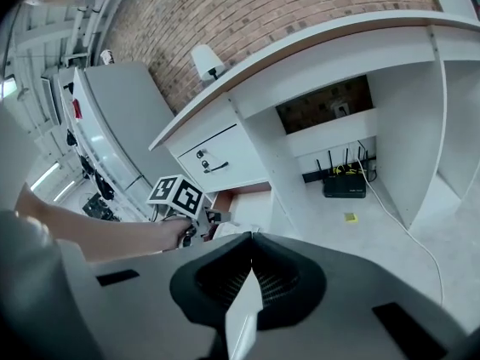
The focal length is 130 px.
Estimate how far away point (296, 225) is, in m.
0.536
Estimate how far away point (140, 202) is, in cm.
81.8
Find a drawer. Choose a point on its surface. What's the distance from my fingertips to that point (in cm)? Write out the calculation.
Where the fingertips would meet: pixel (242, 226), depth ≈ 10.7 cm
Drawer: pixel (232, 147), depth ≈ 36.4 cm
Forward = object depth - fingertip depth = 36.4 - 10.7 = 25.7 cm
Right of the fingertips ≈ -4.4 cm
Down from the fingertips ≈ -10.6 cm
Straight-line distance = √(forward² + right² + down²) = √(25.7² + (-4.4)² + (-10.6)²) = 28.1 cm
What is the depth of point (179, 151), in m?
0.452
